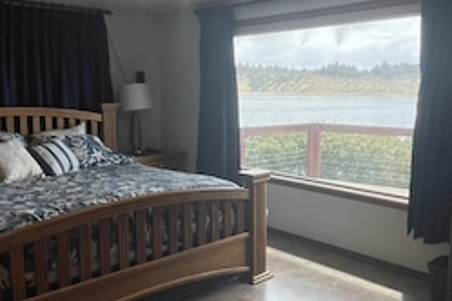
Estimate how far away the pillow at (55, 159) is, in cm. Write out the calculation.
Edges: (29, 145), (80, 167)
True size ≈ 41.2 cm
Apparent size = sqrt((80 - 29)^2 + (167 - 145)^2) = 56 px
Focal length ≈ 480 px
Depth = focal length * true size / apparent size = 480 * 41.2 / 56 = 353.1 cm
